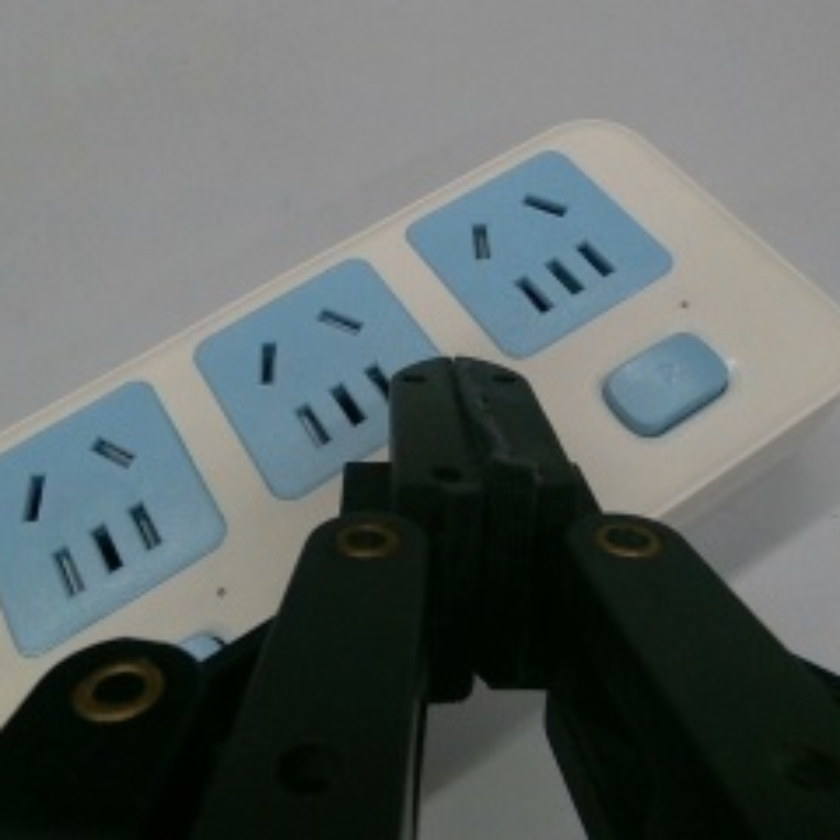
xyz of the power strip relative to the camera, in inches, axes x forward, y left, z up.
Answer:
4.5, 1.7, -0.6
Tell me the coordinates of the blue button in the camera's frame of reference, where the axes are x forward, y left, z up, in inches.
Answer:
4.5, -1.6, 0.2
